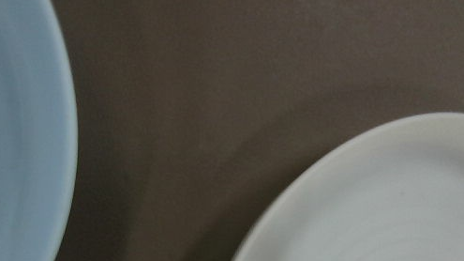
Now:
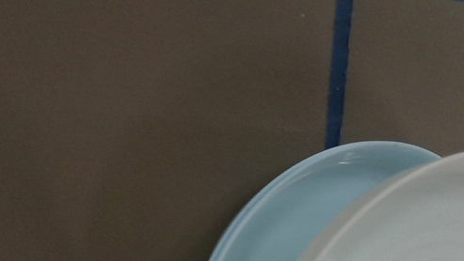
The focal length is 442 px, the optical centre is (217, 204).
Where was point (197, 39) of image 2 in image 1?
out of view
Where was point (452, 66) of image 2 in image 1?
out of view
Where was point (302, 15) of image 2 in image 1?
out of view
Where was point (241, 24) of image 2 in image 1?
out of view
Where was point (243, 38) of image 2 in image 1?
out of view
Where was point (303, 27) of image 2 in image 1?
out of view
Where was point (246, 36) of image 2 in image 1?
out of view
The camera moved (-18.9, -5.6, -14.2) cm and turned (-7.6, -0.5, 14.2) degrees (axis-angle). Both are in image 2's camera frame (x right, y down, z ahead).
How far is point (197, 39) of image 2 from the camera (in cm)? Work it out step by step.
In image 1: out of view, so can't triangulate
Estimated depth ≈ 20.9 cm
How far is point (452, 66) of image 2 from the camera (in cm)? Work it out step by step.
In image 1: out of view, so can't triangulate
Estimated depth ≈ 26.7 cm
